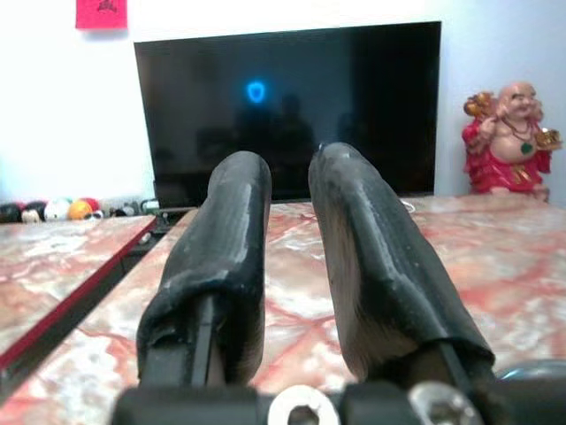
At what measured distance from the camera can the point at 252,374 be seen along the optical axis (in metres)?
0.084

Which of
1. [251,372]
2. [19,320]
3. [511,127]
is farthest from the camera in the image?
[511,127]

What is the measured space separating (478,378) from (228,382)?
4.9 cm

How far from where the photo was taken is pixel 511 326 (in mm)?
400

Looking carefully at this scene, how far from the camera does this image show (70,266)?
0.675 m

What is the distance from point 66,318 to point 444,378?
616mm

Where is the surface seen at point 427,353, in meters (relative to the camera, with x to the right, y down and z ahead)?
(0.028, 0.027, 0.067)

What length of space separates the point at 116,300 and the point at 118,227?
0.440 metres

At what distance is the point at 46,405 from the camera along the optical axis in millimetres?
330

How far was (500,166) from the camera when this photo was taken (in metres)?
1.302

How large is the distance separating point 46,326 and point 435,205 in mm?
834

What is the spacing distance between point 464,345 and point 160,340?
0.057 meters

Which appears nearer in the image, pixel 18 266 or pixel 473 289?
pixel 473 289

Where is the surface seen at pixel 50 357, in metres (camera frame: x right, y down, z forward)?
(-0.257, 0.165, 0.396)

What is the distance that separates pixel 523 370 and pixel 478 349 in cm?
31.6

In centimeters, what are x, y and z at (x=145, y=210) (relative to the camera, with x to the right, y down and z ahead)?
(-58.1, 0.6, 152.4)

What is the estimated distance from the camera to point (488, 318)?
0.417 metres

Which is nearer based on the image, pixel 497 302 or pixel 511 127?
pixel 497 302

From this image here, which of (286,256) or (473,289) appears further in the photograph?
(286,256)

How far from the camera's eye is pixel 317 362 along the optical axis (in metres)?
0.363

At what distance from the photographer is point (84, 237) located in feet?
2.765

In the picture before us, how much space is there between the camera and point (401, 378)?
7.5 cm

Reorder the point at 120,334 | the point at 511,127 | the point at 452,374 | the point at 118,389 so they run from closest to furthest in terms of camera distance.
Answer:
the point at 452,374 < the point at 118,389 < the point at 120,334 < the point at 511,127
